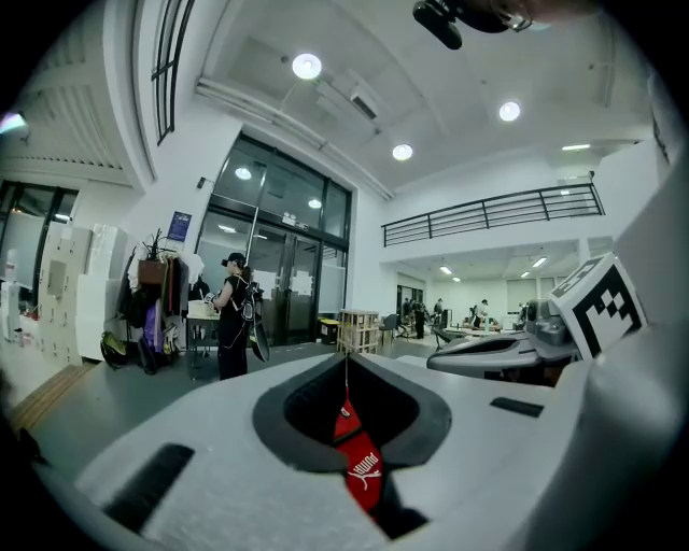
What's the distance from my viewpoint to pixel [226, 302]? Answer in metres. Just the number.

1.33

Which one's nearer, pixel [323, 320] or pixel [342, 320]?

pixel [342, 320]

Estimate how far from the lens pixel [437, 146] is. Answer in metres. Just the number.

3.44

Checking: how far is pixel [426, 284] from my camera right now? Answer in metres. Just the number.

6.25

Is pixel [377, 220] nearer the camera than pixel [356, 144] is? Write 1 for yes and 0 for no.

0

